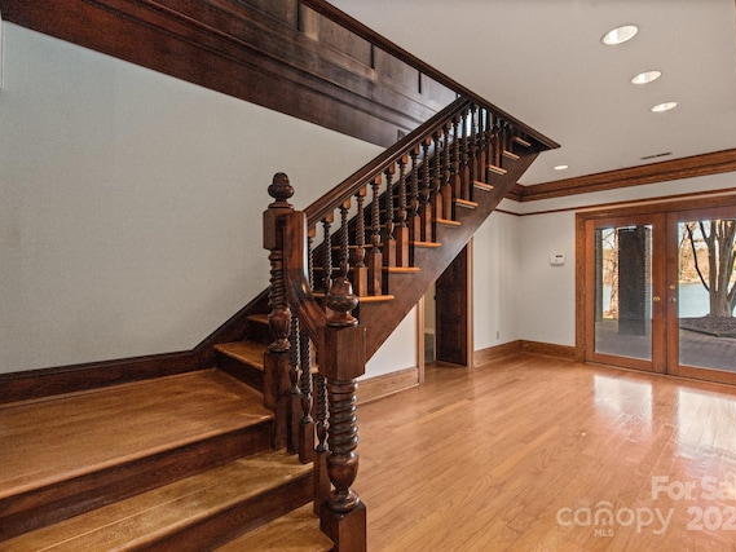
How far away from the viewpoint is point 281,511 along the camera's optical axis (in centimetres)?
157

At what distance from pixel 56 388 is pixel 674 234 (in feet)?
20.4

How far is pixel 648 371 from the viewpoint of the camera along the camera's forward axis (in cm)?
475

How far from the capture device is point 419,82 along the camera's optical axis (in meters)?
4.06

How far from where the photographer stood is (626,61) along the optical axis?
236cm

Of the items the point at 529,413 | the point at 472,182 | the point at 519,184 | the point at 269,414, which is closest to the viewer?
the point at 269,414

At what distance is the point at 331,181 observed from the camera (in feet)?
11.2

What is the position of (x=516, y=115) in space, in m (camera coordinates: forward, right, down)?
(3.19, 1.29, -1.39)

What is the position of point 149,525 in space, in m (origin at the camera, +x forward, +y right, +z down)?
(1.29, -0.76, 0.87)

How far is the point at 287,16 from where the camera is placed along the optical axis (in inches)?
117

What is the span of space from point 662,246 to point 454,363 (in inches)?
120

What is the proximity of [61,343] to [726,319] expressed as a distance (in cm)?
626

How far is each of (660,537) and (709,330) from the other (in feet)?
12.0

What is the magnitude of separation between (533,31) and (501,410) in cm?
306

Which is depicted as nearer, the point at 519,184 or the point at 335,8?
the point at 335,8

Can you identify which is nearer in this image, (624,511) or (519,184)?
(624,511)

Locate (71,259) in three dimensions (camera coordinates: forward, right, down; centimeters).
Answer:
(214, -170, -10)

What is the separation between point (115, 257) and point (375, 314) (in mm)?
1627

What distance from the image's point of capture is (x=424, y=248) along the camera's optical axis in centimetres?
251

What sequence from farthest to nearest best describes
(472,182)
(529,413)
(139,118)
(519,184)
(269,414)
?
(519,184)
(529,413)
(472,182)
(139,118)
(269,414)

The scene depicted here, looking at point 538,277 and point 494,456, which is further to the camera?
point 538,277

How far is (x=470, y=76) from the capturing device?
2595 millimetres

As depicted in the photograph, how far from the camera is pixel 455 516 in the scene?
2.00 m
